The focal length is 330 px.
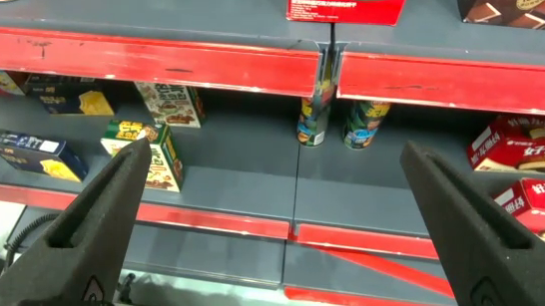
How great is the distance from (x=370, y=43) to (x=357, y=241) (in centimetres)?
42.1

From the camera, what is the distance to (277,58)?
0.944 feet

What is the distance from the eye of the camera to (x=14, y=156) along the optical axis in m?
0.607

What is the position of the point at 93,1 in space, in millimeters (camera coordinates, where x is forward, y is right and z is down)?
(308, -174, -148)

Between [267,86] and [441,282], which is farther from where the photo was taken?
[441,282]

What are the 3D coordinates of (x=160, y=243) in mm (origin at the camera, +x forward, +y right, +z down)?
(928, -328, 270)

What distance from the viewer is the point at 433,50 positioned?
0.282 metres

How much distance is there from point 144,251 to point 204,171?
0.434m

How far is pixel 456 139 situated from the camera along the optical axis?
693 millimetres

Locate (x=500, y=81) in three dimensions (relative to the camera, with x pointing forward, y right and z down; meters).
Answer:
(0.288, 0.198, -0.062)

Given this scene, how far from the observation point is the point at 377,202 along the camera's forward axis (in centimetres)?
61.7

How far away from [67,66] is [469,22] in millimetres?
377

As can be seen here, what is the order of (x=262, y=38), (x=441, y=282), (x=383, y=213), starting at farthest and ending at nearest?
(x=441, y=282) > (x=383, y=213) > (x=262, y=38)

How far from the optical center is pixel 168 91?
0.623 meters

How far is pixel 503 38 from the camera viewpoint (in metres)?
0.288

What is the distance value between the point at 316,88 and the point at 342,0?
7.7 centimetres

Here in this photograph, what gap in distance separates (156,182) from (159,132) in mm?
130

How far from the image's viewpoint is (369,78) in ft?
0.978

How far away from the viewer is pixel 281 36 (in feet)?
0.928

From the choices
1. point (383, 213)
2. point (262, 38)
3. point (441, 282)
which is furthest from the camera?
point (441, 282)

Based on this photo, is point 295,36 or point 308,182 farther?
point 308,182

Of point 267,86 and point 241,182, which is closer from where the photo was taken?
point 267,86

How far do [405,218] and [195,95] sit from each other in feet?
1.544
